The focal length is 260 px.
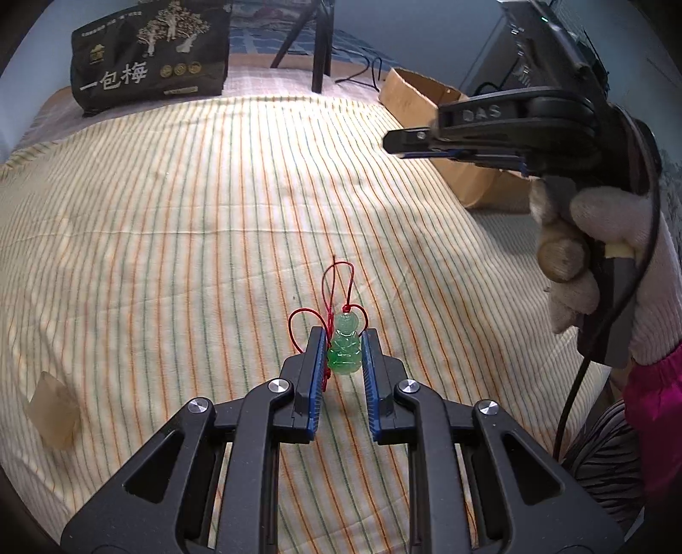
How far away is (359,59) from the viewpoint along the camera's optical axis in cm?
59.9

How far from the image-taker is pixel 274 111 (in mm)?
252

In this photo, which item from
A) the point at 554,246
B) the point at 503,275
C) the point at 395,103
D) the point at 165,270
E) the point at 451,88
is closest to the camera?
the point at 554,246

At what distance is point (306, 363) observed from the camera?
0.280ft

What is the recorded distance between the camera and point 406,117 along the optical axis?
0.303 m

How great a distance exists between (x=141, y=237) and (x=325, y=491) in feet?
0.620

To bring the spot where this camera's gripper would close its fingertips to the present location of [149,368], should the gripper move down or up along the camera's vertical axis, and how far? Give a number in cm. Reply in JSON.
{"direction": "down", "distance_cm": 1.8}

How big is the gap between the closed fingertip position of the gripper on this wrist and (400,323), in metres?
0.050

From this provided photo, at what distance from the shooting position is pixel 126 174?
0.514ft

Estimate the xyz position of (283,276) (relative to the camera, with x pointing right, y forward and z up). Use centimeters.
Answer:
(-3.5, 15.6, -0.4)

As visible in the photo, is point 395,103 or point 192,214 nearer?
point 192,214

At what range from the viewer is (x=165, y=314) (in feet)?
0.401

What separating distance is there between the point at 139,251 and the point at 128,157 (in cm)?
11.6

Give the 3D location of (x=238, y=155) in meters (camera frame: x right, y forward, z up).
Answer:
(-0.090, 0.202, 0.099)

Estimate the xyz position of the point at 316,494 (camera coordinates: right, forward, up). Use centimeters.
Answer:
(-1.3, 9.8, -11.6)

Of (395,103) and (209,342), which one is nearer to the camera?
(209,342)

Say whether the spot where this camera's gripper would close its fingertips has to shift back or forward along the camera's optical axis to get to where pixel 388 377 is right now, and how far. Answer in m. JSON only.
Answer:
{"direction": "back", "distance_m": 0.051}

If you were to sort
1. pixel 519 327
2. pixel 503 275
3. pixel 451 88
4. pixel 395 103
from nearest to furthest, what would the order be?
pixel 519 327, pixel 503 275, pixel 395 103, pixel 451 88

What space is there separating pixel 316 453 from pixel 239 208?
162mm

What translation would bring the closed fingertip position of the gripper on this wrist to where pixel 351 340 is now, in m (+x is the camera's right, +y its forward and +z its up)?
(0.005, -0.017, 0.003)

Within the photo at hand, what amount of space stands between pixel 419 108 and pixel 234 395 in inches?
13.31

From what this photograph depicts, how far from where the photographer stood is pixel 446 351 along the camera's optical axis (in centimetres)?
16.1

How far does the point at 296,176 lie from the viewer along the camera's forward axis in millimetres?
203

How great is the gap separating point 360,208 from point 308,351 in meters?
0.140

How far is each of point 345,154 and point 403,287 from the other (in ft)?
0.481

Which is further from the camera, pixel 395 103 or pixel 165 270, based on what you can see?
pixel 395 103

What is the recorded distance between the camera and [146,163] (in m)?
0.169
